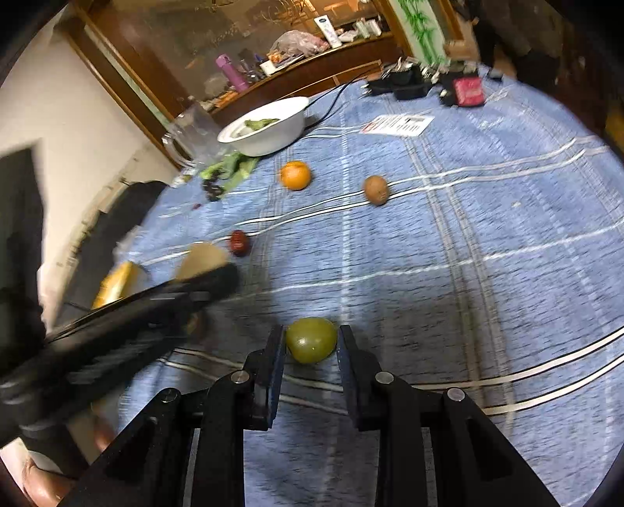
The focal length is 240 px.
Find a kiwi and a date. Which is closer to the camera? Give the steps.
Kiwi: pixel (376, 189), depth: about 16.3 cm
Date: pixel (239, 242), depth: about 21.2 cm
Compare the depths: 16.3 < 21.2
Closer to the camera: kiwi
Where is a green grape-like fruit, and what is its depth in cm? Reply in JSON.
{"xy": [311, 339], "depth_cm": 11.6}
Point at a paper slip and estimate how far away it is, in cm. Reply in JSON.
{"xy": [398, 125], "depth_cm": 23.3}
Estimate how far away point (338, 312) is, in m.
0.14
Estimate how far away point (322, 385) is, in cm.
11.7
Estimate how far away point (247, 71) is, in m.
0.83
